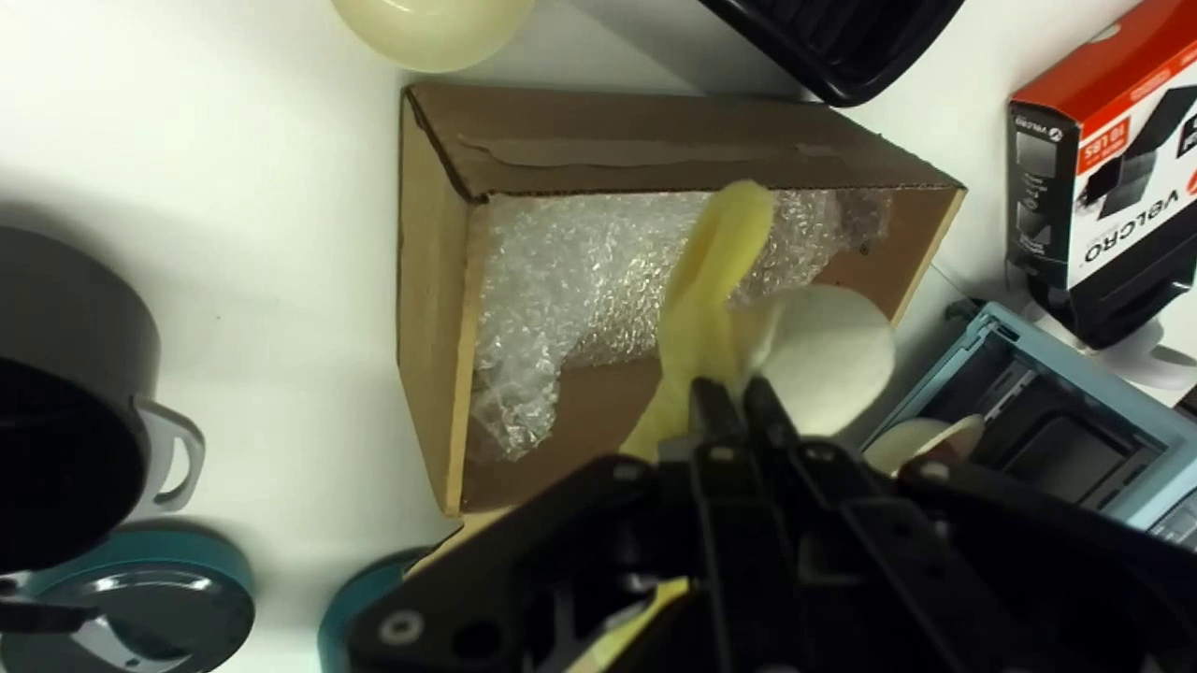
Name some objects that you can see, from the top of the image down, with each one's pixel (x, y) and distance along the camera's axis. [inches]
- black plastic tray: [846, 52]; 15.0 in
- cardboard box: [1103, 144]; 17.5 in
- cardboard box: [462, 147]; 9.8 in
- clear bubble wrap: [573, 280]; 14.5 in
- white round object: [829, 355]; 6.9 in
- white round object: [1161, 367]; 26.0 in
- dark gray pot: [86, 449]; 11.4 in

